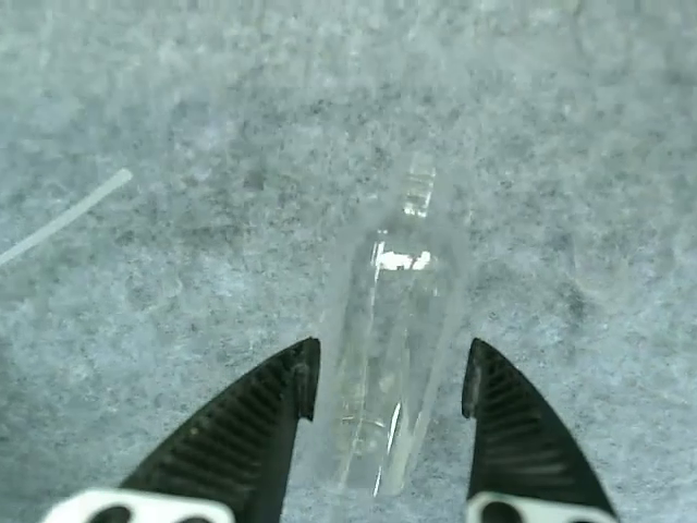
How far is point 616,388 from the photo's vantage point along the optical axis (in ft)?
0.63

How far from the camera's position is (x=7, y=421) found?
0.20 m

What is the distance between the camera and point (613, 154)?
0.16 meters

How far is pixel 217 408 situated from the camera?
9.9cm

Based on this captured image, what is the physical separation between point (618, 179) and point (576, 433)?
0.349 ft

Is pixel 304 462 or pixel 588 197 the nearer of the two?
pixel 588 197

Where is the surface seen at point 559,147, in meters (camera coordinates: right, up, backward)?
(0.063, 0.036, -0.157)

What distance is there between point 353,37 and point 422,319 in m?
0.10

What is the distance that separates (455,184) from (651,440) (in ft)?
0.46

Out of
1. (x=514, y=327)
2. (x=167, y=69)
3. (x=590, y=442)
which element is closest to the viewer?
(x=167, y=69)

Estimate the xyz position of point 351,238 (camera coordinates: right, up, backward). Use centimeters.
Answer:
(-0.4, 0.8, -17.0)

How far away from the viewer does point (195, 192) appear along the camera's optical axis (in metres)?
0.16

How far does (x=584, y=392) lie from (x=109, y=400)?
7.48 inches

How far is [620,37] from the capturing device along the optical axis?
144 millimetres

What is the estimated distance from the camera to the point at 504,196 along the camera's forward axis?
163 millimetres

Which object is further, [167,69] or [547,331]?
[547,331]

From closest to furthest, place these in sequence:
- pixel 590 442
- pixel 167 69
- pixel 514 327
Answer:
pixel 167 69
pixel 514 327
pixel 590 442

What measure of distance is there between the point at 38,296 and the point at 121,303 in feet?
0.10

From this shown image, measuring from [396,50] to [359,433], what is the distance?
0.15 metres

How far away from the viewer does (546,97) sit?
0.15 m

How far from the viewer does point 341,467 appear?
0.21m

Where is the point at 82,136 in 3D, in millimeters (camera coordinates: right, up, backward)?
(-90, 40, -158)

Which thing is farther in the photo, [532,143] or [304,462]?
[304,462]
